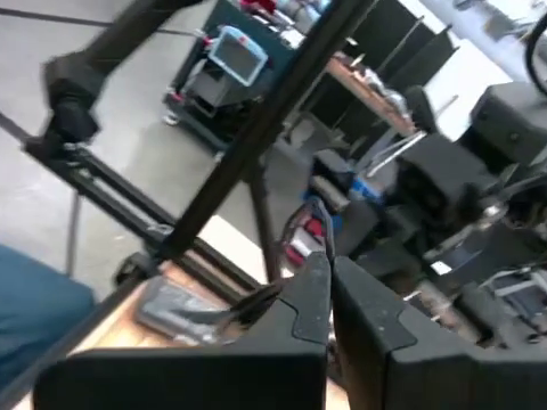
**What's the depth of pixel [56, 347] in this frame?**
41.6 centimeters.

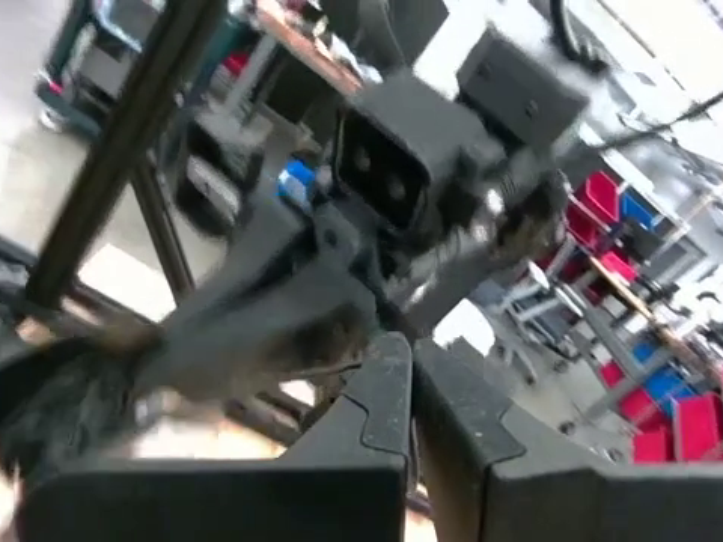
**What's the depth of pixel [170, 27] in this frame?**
39.7 centimeters.

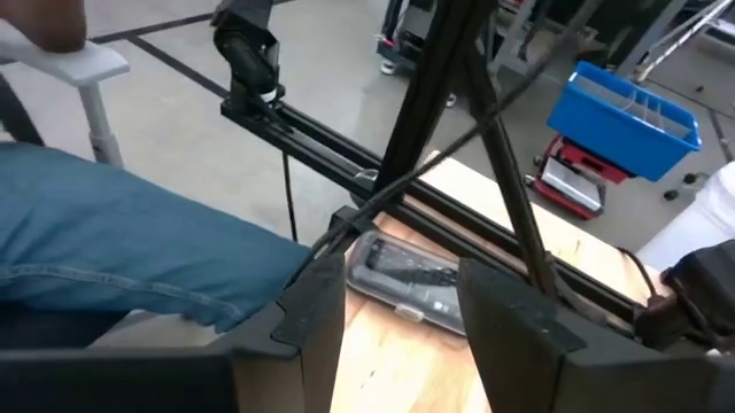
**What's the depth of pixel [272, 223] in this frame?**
134.5 centimeters.

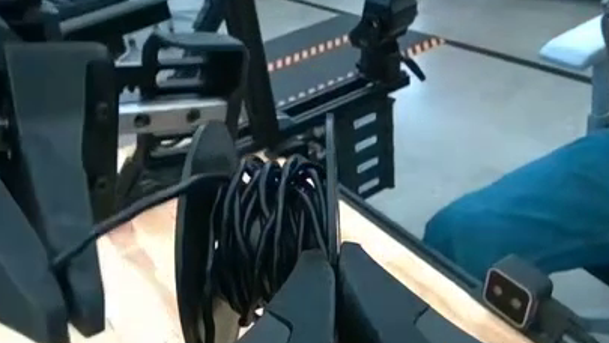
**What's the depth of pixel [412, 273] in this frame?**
50.5 centimeters.

